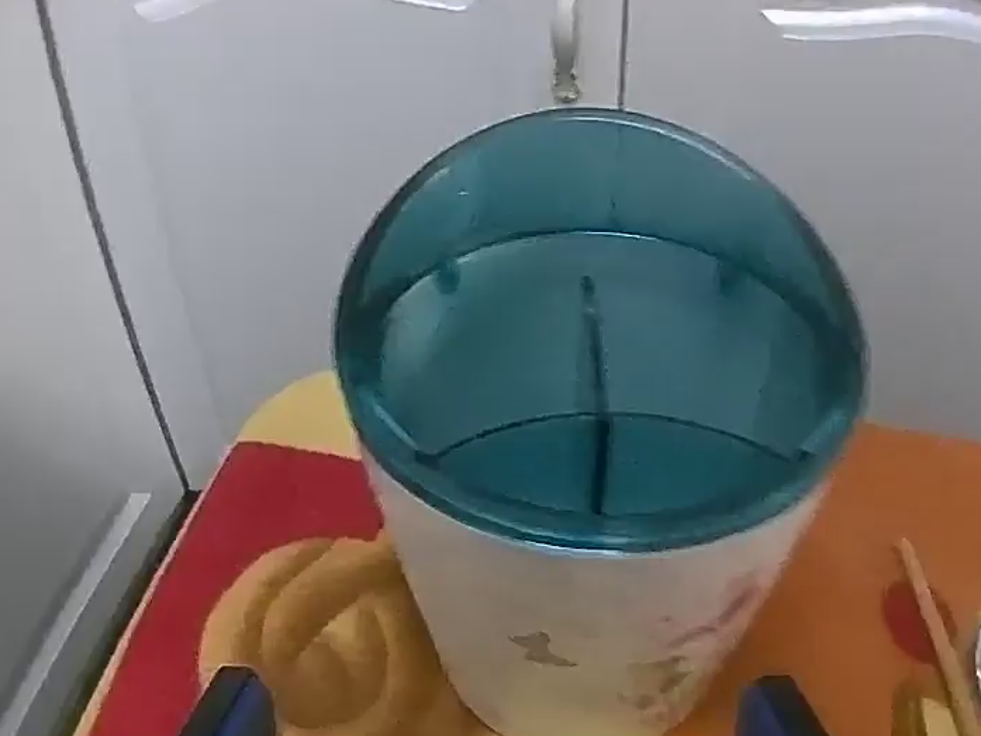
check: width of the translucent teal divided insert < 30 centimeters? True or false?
true
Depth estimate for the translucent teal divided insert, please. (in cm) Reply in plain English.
The depth of the translucent teal divided insert is 22.7 centimeters.
